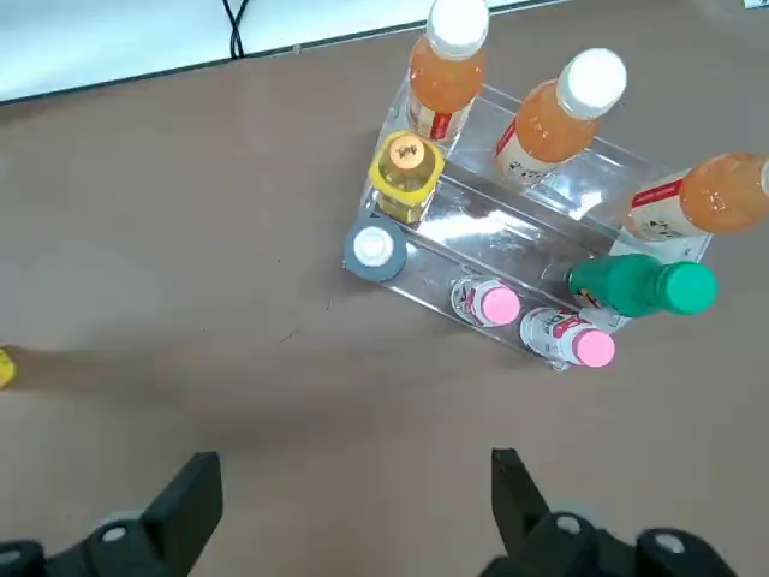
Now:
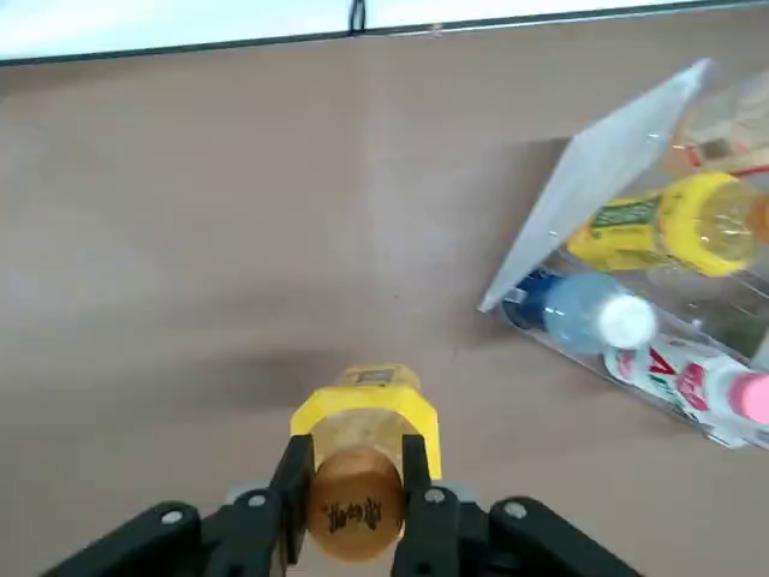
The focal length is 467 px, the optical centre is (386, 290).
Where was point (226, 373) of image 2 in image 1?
[153, 323]
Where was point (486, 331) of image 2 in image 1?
[351, 285]
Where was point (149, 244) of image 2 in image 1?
[96, 228]
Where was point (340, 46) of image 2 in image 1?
[228, 70]
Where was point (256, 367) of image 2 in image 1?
[175, 318]
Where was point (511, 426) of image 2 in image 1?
[377, 362]
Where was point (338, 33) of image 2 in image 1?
[224, 60]
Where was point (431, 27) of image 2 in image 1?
[293, 47]
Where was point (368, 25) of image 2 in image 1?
[245, 52]
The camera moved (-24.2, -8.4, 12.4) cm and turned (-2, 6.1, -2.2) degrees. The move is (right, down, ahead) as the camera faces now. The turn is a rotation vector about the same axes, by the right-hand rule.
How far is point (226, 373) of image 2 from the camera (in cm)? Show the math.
Match in image 1: (153, 323)
Lens distortion: small
With the camera's turn undone = (153, 323) rotated by (2, -6.1, 2.2) degrees = (87, 298)
Disparity in x = 87 - 226 = -139 px
Pixels from centre = 87 - 386 = -299 px
Depth = (focal length * move right - pixels from centre * move ahead) / disparity = (467 * (-24.2) - (-299) * 12.4) / (-139) = (-11301.4 - (-3707.6)) / (-139) = -7593.8 / (-139) = 54.6 cm
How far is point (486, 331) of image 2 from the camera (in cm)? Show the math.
Match in image 1: (351, 285)
Lens distortion: small
With the camera's turn undone = (351, 285) rotated by (2, -6.1, 2.2) degrees = (301, 266)
Disparity in x = 301 - 486 = -185 px
Pixels from centre = 301 - 386 = -85 px
Depth = (focal length * move right - pixels from centre * move ahead) / disparity = (467 * (-24.2) - (-85) * 12.4) / (-185) = (-11301.4 - (-1054)) / (-185) = -10247.4 / (-185) = 55.4 cm
